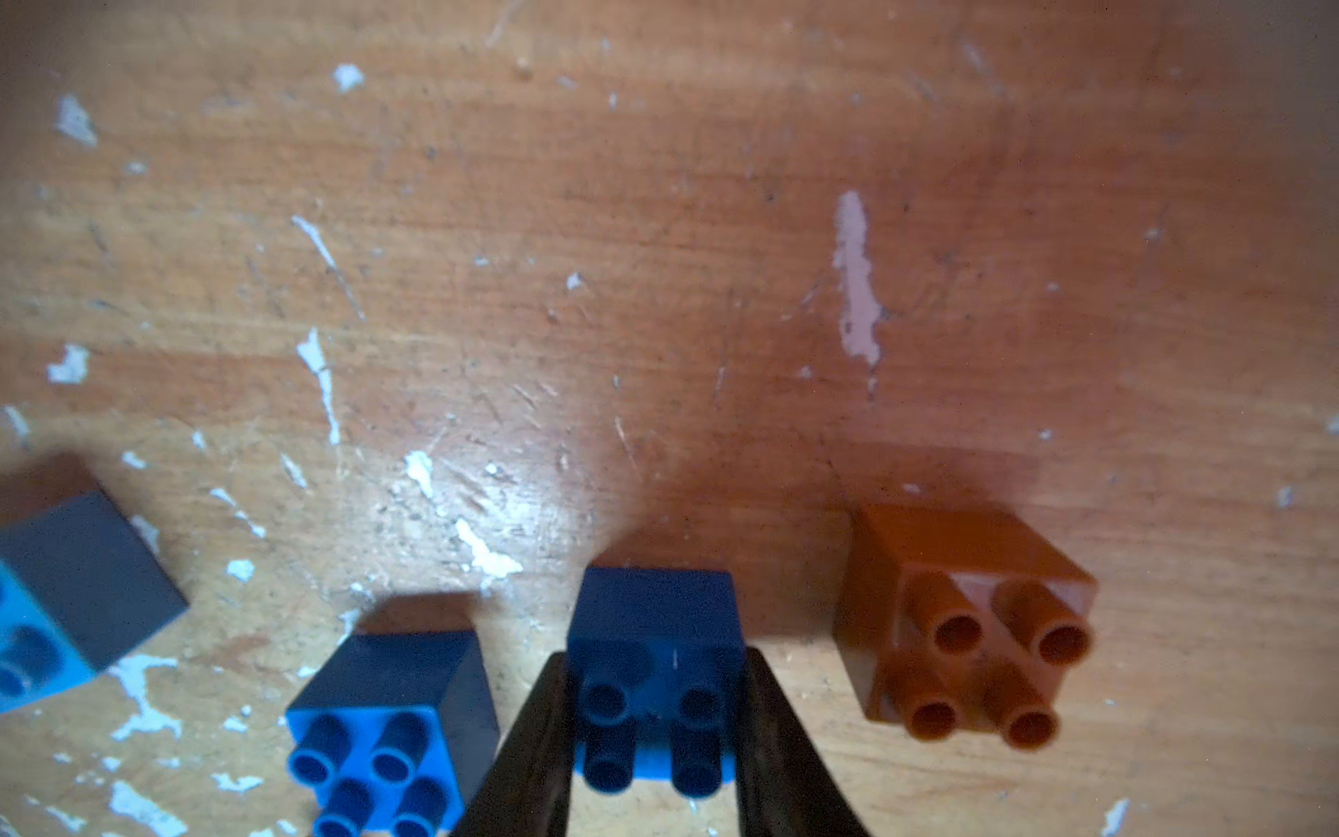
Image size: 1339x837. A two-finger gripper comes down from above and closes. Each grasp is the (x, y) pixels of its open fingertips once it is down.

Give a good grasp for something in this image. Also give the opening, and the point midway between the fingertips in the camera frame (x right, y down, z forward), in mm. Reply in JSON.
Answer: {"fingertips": [[912, 757], [963, 391]], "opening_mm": 79, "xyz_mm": [56, 35, 93]}

